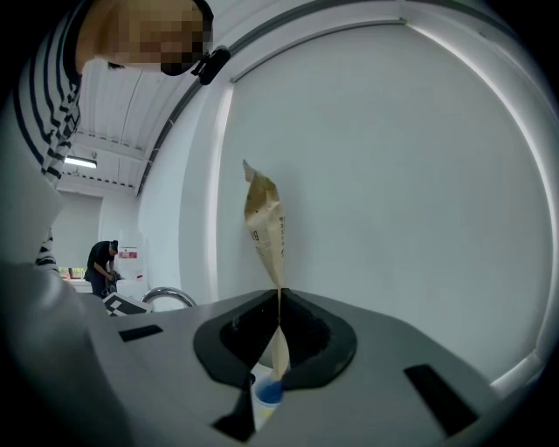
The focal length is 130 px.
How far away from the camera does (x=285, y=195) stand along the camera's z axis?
413 millimetres

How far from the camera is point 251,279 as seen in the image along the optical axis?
17.45 inches

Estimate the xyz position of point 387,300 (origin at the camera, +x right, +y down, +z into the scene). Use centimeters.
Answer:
(26.4, 19.3, 24.3)

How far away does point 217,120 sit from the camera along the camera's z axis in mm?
672

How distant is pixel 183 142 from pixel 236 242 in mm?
687

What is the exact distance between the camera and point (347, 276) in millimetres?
302

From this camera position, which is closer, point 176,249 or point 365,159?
point 365,159

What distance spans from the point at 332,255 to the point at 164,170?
1.27 metres

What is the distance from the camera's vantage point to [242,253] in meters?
0.48

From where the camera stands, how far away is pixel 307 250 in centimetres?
36.0

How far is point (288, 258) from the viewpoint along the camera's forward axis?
0.39 meters

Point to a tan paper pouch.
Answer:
[266,230]

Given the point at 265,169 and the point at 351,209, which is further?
the point at 265,169

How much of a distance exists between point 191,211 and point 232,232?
0.683ft

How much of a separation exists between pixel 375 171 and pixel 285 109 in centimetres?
44.9

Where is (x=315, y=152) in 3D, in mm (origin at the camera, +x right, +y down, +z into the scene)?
(110, -221, 377)

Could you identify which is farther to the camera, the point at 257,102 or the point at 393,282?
the point at 257,102

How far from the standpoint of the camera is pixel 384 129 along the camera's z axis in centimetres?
27.6
